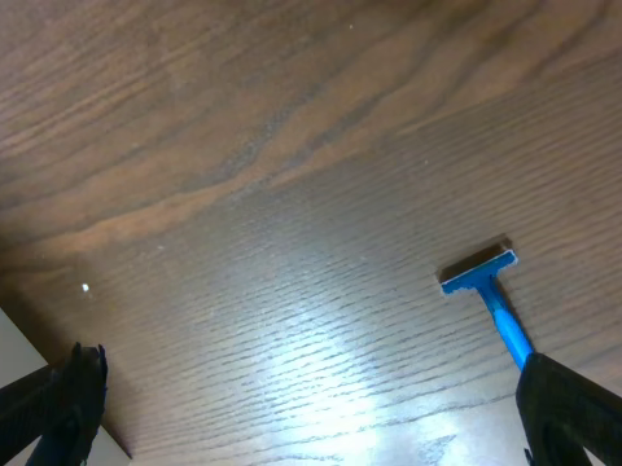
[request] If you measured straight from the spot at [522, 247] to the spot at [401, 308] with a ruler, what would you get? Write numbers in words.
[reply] seven centimetres
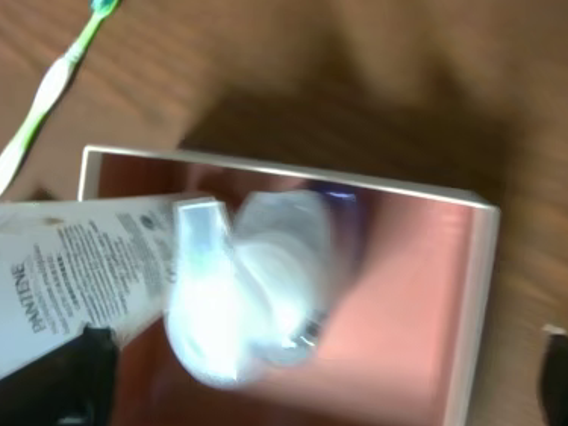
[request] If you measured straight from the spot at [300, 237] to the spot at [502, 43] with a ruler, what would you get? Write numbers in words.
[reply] seventeen centimetres
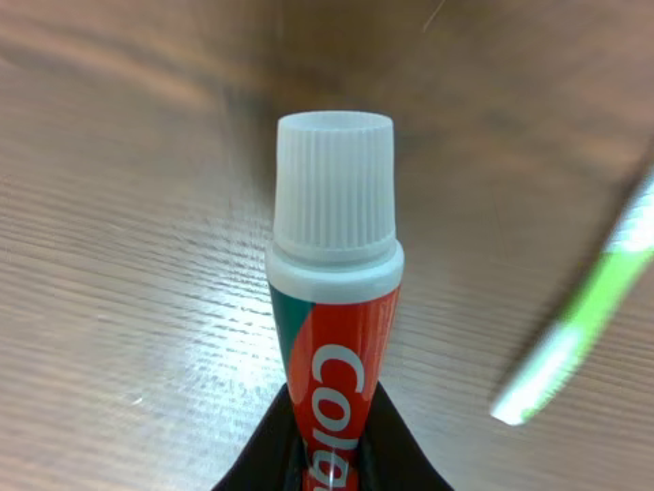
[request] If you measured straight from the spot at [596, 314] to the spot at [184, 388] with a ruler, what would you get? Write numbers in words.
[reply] seventeen centimetres
